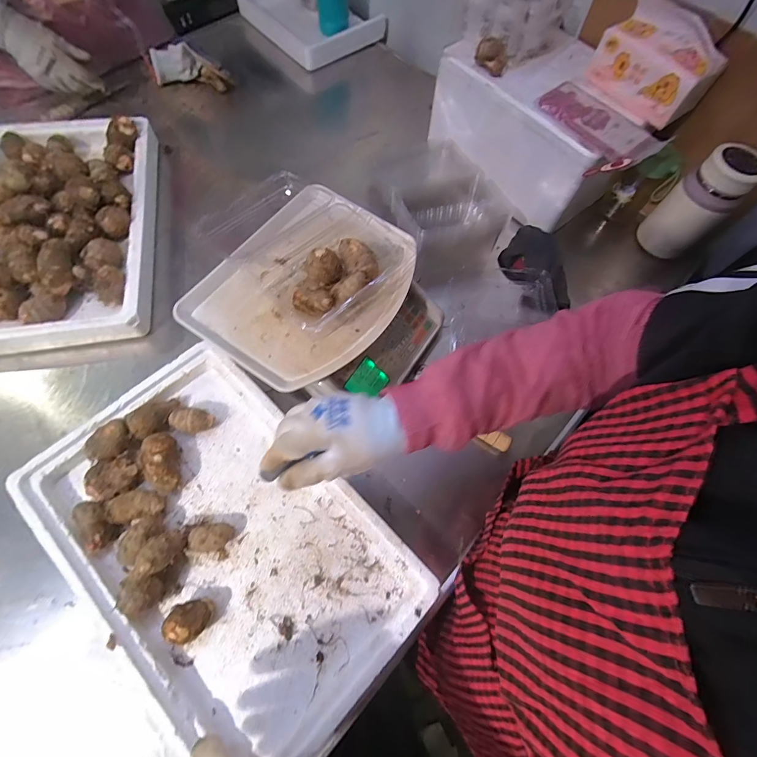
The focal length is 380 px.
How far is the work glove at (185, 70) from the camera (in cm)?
81.1
